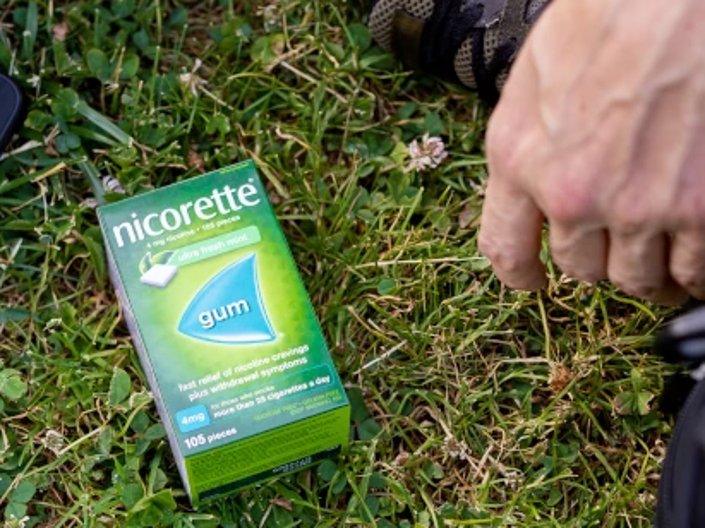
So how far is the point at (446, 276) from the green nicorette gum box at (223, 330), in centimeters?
~11.0 cm
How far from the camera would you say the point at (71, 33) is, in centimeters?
~80.8 cm
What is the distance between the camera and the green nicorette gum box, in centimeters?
~71.9 cm
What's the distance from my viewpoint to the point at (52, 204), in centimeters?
~78.7 cm
